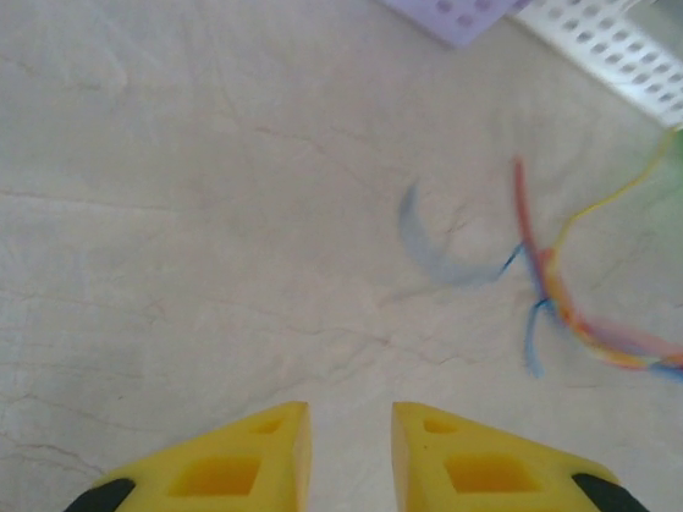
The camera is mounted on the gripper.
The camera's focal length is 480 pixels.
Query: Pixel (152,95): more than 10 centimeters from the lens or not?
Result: yep
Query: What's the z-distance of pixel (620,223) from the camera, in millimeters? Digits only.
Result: 324
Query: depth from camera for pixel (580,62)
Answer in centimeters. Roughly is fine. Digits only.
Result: 34
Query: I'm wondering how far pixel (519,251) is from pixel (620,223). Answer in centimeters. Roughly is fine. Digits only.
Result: 10
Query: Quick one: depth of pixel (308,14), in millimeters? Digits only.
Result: 247
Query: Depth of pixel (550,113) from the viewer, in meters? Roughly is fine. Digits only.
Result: 0.32
